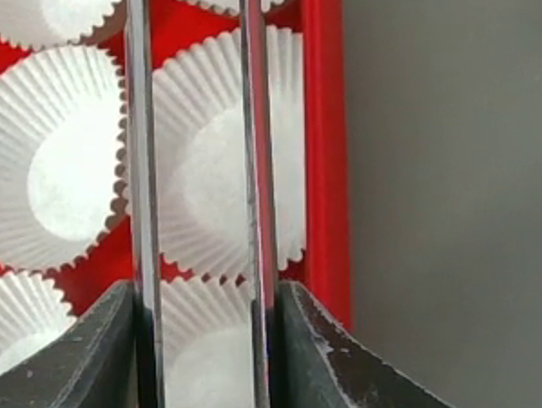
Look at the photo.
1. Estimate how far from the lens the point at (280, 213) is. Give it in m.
About 0.219 meters
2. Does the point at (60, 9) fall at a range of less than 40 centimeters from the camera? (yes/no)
Yes
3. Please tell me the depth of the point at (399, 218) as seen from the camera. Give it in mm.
About 227 millimeters
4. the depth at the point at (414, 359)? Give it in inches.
About 8.5 inches
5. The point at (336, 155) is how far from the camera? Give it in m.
About 0.206 meters
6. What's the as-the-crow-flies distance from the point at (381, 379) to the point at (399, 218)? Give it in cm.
About 13.5 centimeters
